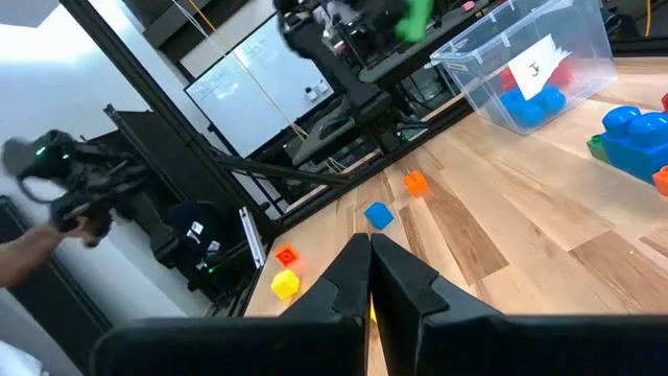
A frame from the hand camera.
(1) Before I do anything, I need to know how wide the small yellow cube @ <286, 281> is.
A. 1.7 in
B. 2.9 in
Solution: A.
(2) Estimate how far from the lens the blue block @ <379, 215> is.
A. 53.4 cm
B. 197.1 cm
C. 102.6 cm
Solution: A.
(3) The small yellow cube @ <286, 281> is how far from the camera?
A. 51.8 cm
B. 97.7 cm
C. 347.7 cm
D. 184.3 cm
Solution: A.
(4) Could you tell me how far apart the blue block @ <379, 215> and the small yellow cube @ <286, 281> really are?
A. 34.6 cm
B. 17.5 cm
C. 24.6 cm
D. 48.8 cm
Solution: B.
